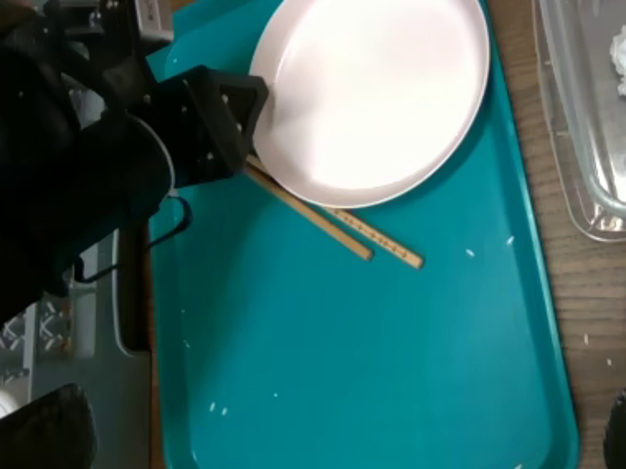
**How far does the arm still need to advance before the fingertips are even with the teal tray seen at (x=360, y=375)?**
21.6 cm

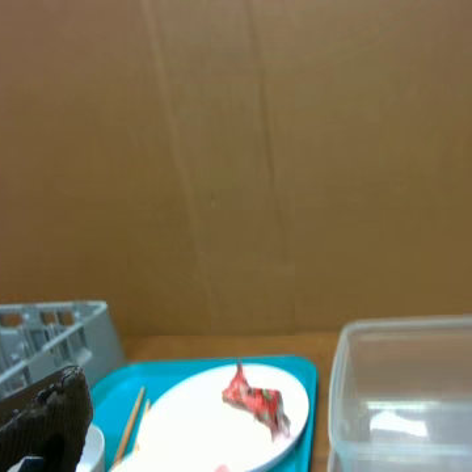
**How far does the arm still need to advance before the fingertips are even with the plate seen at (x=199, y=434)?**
26.2 cm

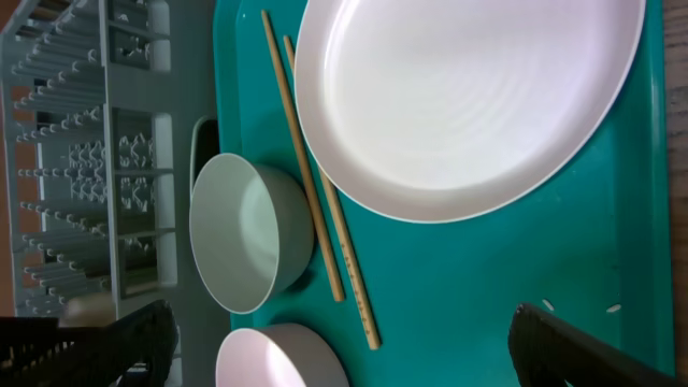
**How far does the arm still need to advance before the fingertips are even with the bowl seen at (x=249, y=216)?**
20.7 cm

